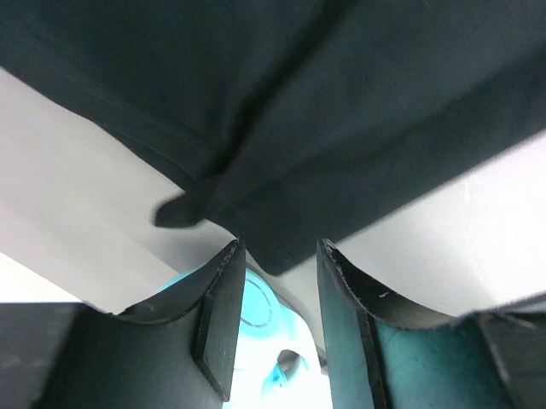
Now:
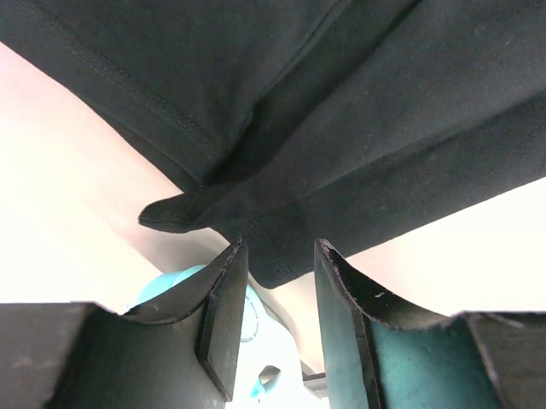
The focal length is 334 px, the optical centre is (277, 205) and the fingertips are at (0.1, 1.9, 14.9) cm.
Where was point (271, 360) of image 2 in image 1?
[287, 346]
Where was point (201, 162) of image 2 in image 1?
[197, 162]
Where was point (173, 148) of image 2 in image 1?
[172, 152]
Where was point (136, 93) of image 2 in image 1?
[136, 109]
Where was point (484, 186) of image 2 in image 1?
[459, 160]
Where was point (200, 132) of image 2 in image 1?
[194, 136]
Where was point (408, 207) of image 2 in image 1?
[393, 187]
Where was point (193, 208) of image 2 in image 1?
[195, 206]
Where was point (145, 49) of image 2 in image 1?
[140, 70]
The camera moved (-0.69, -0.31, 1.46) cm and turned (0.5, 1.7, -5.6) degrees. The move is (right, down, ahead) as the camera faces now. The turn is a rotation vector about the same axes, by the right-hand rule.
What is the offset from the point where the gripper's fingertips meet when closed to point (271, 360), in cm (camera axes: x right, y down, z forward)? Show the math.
Match in image 1: (287, 346)
Lens distortion: too large to triangulate
Estimated depth ≈ 20.3 cm
Right of the camera = (x − centre x) × depth / focal length = (271 − 277) × 20.3 / 334 = -0.4 cm
Down from the camera = (y − centre y) × depth / focal length = (360 − 205) × 20.3 / 334 = 9.4 cm
Offset = (right, down, depth) − fingertips = (-0.4, 9.4, 20.3) − (0.1, 1.9, 14.9) = (-0.5, 7.5, 5.4) cm
Would the fingertips close on that exact spot? no
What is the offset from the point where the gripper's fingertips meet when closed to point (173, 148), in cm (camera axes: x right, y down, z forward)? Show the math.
Match in image 1: (172, 152)
Lens distortion: small
Without the rotation = (172, 152) rotated by (-0.5, -1.7, 5.6) degrees = (167, 144)
Parallax in x = 167 − 173 = -6 px, too small to triangulate
Estimated depth ≈ 15.2 cm
Right of the camera = (x − centre x) × depth / focal length = (173 − 277) × 15.2 / 334 = -4.7 cm
Down from the camera = (y − centre y) × depth / focal length = (148 − 205) × 15.2 / 334 = -2.6 cm
Offset = (right, down, depth) − fingertips = (-4.7, -2.6, 15.2) − (0.1, 1.9, 14.9) = (-4.8, -4.5, 0.3) cm
Would the fingertips close on that exact spot? no
